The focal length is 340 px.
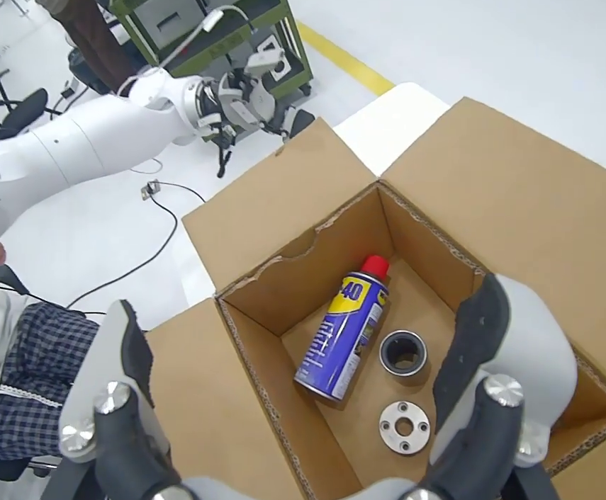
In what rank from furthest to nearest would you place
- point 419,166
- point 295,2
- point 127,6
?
1. point 295,2
2. point 127,6
3. point 419,166

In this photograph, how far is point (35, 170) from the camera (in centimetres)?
40.8

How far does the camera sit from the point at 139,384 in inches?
3.39

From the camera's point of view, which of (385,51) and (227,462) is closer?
(227,462)

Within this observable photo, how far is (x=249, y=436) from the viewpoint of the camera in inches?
11.13

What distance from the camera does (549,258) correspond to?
0.264 m

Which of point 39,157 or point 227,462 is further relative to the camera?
point 39,157

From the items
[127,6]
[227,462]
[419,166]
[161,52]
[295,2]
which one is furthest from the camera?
[295,2]

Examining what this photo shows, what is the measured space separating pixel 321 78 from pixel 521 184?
6.283 ft

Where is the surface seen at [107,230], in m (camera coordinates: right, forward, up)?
(-1.080, 1.857, 0.100)

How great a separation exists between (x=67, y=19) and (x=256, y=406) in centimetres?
269.0

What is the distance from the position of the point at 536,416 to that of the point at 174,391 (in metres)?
0.333

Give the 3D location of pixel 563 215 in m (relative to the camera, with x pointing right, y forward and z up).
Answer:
(0.213, 0.270, 0.029)

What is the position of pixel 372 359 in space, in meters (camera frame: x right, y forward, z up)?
(0.088, 0.437, -0.147)

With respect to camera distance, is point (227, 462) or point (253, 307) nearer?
point (227, 462)

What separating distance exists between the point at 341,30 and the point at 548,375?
2530 millimetres

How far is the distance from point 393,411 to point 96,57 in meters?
2.780

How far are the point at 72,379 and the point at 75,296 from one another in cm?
105.9

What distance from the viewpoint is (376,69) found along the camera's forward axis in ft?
6.096

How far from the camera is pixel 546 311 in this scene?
0.086 meters

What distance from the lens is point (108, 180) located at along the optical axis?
2.107 meters

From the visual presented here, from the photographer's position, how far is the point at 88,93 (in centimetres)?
281.5

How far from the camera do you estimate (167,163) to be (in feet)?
6.589
